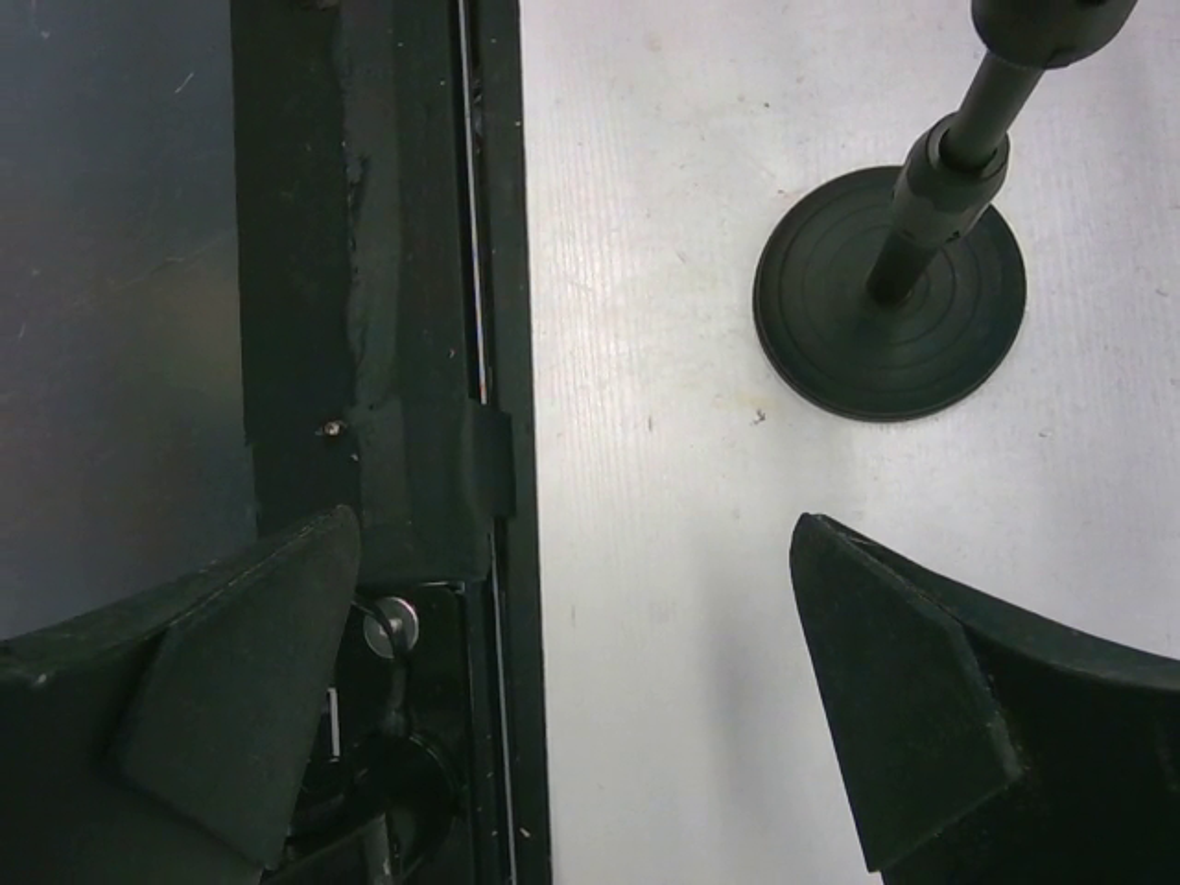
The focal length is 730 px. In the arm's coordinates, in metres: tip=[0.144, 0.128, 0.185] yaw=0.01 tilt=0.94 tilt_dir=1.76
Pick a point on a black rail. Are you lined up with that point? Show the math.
Black rail: at (424, 369)
Where the gripper would land if lowered straight down: (679, 500)
Offset right in the picture ≈ -0.129 m
Offset up in the picture ≈ 0.064 m
Picture right, in the arm's axes = (cos(yaw), sin(yaw)) = (cos(0.01), sin(0.01)) = (1.000, 0.010)
Picture up, in the arm's axes = (-sin(yaw), cos(yaw)) = (-0.010, 1.000)
Move = offset right × picture right + offset up × picture up = -0.129 × (1.000, 0.010) + 0.064 × (-0.010, 1.000) = (-0.130, 0.063) m
Goal = tip + move = (0.144, 0.128) + (-0.130, 0.063) = (0.014, 0.191) m
Length of the move = √((-0.130)² + 0.063²) = 0.144 m
Lined up (within 0.02 m)? 0.144 ≥ 0.02, so no
